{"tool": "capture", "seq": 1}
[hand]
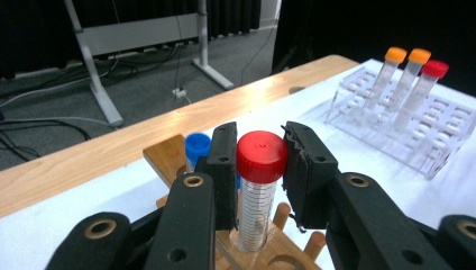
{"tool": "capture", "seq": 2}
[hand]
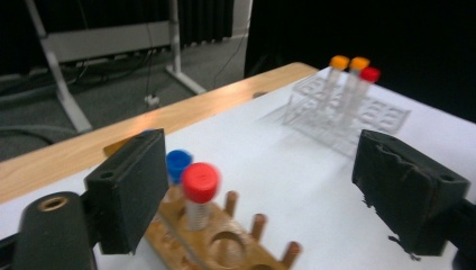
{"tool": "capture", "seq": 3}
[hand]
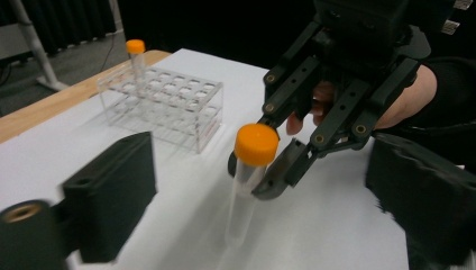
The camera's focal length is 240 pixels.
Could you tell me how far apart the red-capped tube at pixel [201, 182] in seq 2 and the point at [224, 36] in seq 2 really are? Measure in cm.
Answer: 271.4
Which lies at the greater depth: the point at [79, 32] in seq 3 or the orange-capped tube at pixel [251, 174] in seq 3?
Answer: point at [79, 32] in seq 3
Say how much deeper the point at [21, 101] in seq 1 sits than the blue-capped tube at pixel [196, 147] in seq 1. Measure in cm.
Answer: 126.8
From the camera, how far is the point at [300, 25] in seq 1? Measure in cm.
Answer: 141.1
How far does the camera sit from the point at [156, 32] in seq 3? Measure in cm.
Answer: 143.4
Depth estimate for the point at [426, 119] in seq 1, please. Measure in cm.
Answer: 28.4
